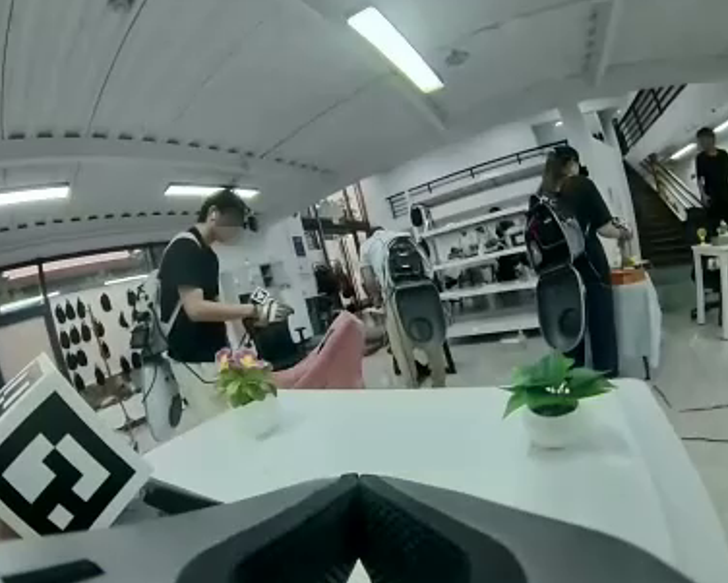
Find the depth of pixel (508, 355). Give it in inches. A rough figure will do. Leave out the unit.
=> 107
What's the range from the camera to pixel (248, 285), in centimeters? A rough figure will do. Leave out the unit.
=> 477
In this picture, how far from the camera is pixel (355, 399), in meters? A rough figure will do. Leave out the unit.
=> 0.51
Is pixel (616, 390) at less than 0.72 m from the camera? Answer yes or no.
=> Yes.
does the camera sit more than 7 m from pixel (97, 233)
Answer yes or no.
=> No.
